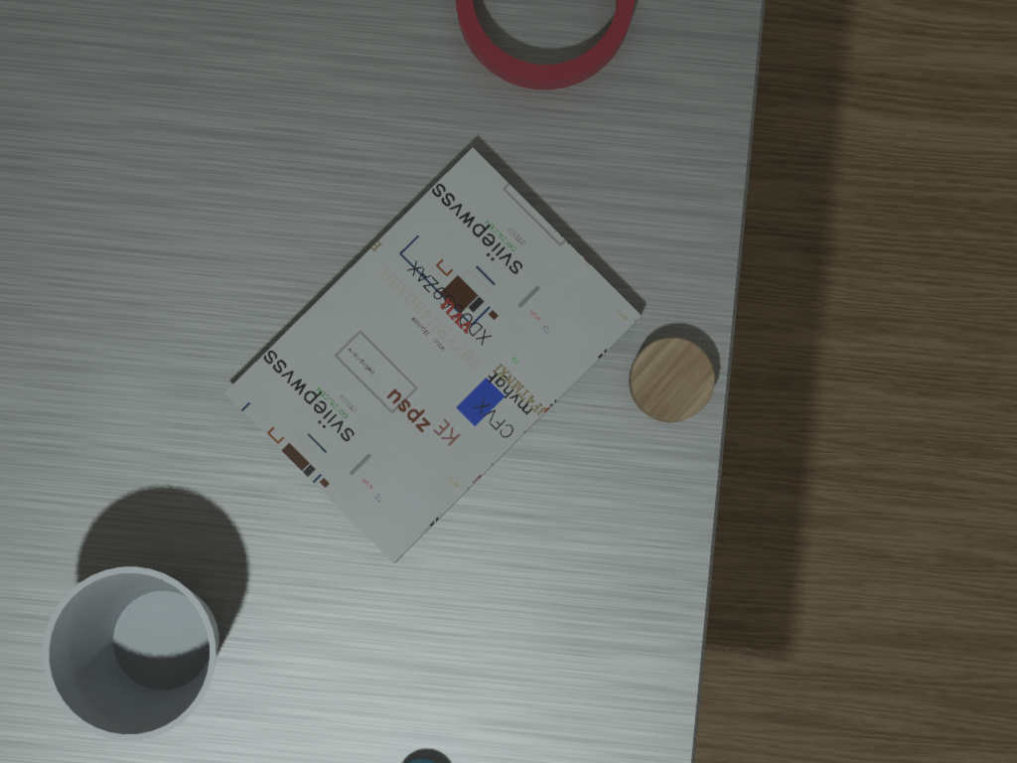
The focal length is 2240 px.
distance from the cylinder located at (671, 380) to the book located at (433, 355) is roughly 0.12m
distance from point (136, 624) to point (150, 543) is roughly 0.04m
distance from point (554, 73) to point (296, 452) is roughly 0.24m
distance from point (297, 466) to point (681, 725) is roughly 0.24m
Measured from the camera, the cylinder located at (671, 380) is 1.15m away.
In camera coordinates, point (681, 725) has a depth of 1.17m.
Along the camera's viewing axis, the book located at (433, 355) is 1.16m out.
